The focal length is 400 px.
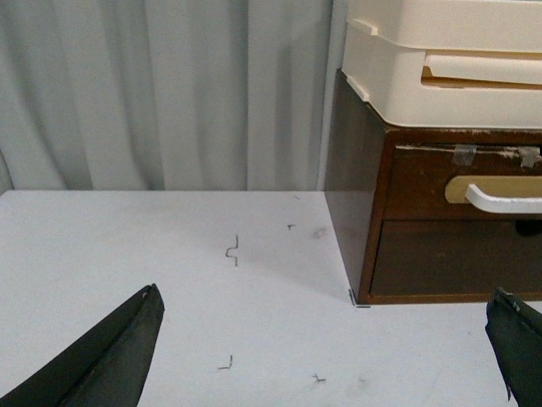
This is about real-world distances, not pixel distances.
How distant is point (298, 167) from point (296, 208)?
71 mm

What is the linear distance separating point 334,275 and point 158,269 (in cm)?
22.2

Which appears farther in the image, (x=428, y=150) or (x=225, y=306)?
(x=225, y=306)

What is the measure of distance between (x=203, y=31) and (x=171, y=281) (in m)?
0.342

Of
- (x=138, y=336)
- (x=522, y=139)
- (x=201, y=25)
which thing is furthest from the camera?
(x=201, y=25)

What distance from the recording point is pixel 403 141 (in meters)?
0.351

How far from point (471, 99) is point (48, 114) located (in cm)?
59.2

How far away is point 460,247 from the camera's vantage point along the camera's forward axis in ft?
1.338

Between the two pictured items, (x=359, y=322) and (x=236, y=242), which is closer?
(x=359, y=322)

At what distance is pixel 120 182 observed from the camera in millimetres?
675

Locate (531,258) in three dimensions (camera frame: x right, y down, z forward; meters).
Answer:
(0.282, 0.059, 0.422)

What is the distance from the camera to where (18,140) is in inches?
24.89

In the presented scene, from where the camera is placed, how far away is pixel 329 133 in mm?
636

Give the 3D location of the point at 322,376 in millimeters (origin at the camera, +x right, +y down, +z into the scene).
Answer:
(47, 160, 366)

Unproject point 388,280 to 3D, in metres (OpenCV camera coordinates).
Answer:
(0.125, 0.082, 0.424)

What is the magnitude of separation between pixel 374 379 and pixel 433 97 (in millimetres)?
257

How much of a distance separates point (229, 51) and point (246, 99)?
0.074 m

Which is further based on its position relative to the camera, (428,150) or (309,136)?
(309,136)

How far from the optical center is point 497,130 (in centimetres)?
35.0

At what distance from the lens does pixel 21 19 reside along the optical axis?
1.795 feet

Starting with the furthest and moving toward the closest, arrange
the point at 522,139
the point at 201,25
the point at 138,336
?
the point at 201,25 → the point at 522,139 → the point at 138,336

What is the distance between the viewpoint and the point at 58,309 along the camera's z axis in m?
0.449

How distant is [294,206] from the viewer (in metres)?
0.657
